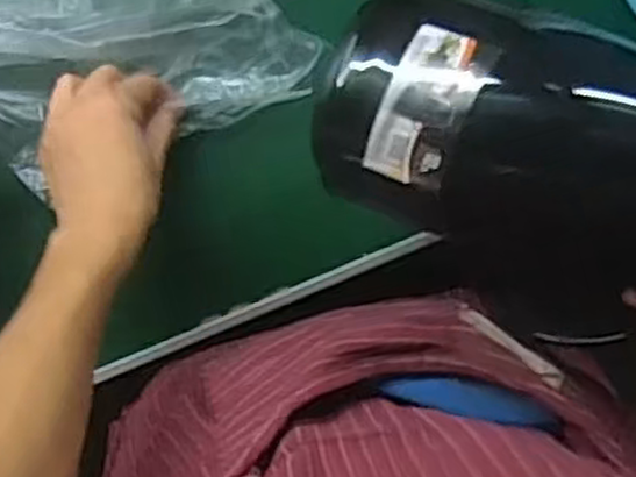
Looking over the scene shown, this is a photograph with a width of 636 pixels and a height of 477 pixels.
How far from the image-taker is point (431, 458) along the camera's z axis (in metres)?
0.42

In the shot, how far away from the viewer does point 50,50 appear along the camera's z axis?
1.931ft

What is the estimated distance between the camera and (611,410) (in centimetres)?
56.1

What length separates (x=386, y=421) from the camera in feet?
1.56

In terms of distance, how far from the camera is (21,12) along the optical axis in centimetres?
57.4

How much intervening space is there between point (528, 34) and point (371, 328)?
18.3 cm

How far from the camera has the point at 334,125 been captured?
48.1 centimetres

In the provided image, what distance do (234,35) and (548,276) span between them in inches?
10.10

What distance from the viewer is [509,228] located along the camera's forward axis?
53.9 centimetres

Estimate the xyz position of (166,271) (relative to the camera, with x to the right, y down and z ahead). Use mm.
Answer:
(-114, 25, 671)

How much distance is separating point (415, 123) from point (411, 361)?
5.04 inches

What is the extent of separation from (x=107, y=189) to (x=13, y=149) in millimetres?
128

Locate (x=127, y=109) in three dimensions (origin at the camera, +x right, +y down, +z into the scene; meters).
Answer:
(-0.117, -0.079, 0.541)

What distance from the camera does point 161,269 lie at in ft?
2.20

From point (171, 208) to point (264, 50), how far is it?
136 mm

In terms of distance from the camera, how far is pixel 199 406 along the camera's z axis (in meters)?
0.53

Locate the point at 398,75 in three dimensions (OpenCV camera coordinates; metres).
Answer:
(0.036, -0.080, 0.452)
